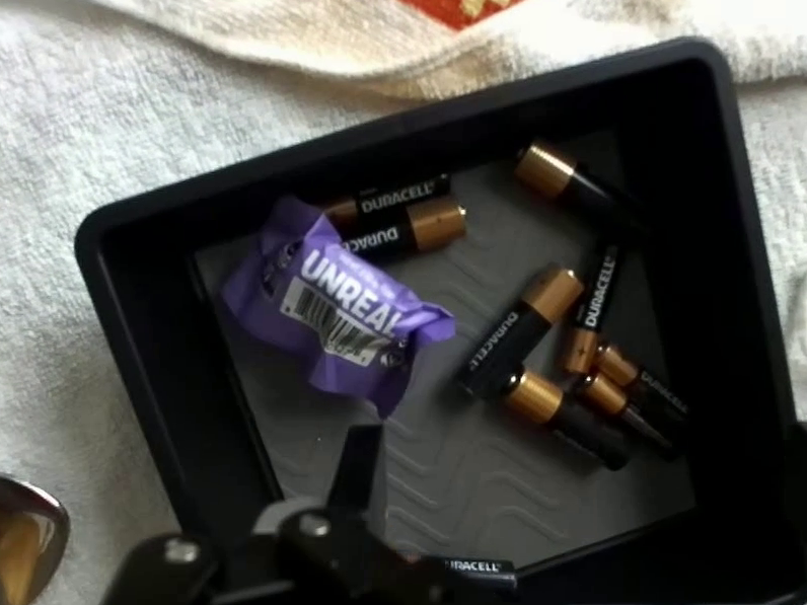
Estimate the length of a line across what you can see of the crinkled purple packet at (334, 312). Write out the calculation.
Physical size ≈ 5.7 cm
Edge pixels: (254, 248), (410, 372)
Size in the image = √((410 − 254)² + (372 − 248)²) = 199 px
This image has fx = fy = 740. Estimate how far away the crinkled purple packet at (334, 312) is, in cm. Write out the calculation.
Distance = focal length × physical size / size in the image = 740 × 5.7 / 199 = 21.2 cm
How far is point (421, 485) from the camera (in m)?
0.253
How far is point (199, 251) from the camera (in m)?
0.227
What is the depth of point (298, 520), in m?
0.115
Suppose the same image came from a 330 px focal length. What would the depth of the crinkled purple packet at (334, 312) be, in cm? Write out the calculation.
Distance = focal length × physical size / size in the image = 330 × 5.7 / 199 = 9.5 cm
